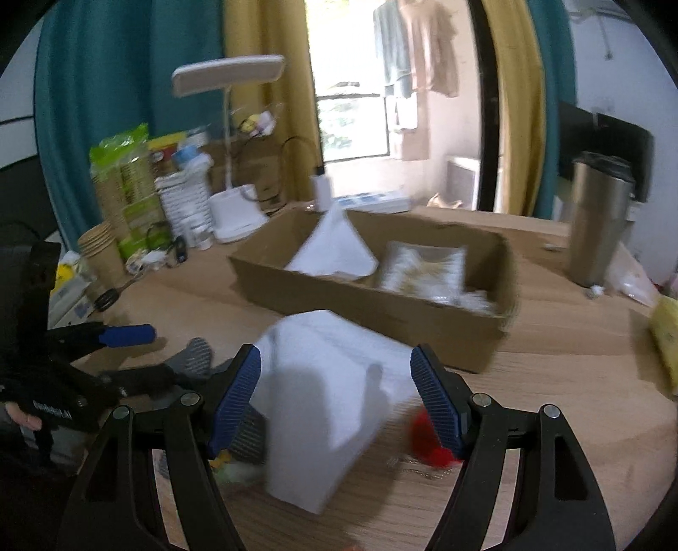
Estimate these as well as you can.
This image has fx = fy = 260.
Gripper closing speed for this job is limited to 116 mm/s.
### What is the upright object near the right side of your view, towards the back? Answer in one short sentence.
It is a silver metal tumbler with a dark lid.

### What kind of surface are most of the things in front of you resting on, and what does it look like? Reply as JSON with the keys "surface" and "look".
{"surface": "table", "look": "light brown wood grain"}

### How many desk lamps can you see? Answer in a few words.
Just one lamp.

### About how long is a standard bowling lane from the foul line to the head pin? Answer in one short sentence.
It is 60 feet, or about 18.3 metres, long.

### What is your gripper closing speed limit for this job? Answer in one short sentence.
The gripper closing speed limit is 116 mm/s.

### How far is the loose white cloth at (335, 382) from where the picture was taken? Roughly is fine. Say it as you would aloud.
Five inches

